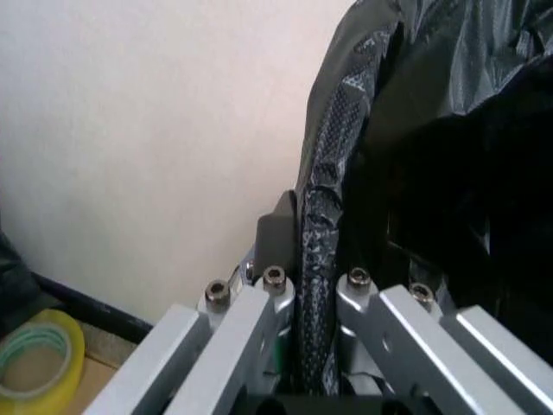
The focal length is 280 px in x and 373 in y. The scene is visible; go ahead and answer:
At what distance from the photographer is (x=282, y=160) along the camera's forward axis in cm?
41.0

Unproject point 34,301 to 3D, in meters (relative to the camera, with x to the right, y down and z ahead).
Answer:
(-0.405, 0.116, 0.468)

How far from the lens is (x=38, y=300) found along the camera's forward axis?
0.47 meters

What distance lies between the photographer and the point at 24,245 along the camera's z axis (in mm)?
494

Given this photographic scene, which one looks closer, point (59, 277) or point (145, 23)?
point (145, 23)

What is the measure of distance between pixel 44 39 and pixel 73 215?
0.675ft

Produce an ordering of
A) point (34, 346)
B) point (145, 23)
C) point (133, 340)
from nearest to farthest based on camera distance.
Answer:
point (145, 23)
point (34, 346)
point (133, 340)

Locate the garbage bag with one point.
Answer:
[320,250]

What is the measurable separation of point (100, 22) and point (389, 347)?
423mm

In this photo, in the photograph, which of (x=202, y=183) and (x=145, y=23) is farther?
(x=202, y=183)

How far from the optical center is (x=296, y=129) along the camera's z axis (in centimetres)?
39.1

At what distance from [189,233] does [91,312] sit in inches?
9.91

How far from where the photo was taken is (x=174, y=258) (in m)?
0.49

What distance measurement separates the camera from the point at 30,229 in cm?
48.0

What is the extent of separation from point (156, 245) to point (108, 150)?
0.14 metres

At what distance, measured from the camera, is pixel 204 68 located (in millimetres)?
366

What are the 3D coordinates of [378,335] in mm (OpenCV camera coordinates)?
(29, 27, 80)

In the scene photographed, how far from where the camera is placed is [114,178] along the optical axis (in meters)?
0.43
